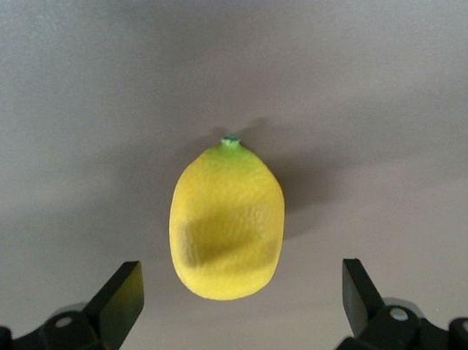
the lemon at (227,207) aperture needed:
6.0 cm
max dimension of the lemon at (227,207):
8.9 cm
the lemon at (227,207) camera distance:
16.4 cm
